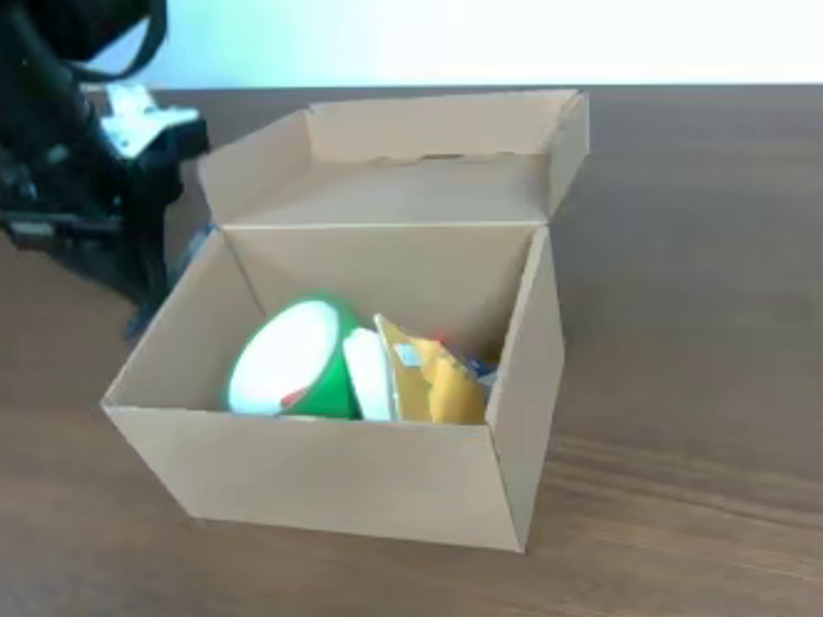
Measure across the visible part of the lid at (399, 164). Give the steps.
Physical size ≈ 22.8 cm
Opposite edges: (200, 175), (584, 155)
Apparent size = √((584 - 200)² + (175 - 155)²) = 385 px
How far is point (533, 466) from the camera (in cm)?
41.6
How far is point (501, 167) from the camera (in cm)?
50.5
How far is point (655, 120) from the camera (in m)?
0.644
